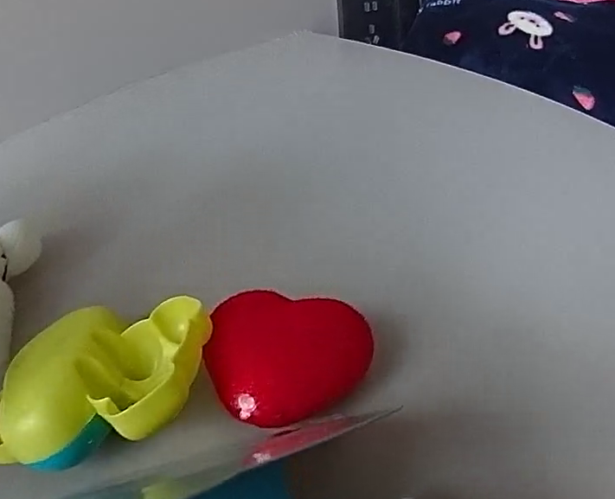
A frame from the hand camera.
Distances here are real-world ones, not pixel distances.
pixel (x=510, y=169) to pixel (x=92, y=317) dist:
21 cm.
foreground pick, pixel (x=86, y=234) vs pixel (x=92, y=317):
Pixel (x=92, y=317).
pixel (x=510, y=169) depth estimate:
26 cm.
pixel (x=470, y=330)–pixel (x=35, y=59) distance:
35 cm.
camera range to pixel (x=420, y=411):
14 cm.
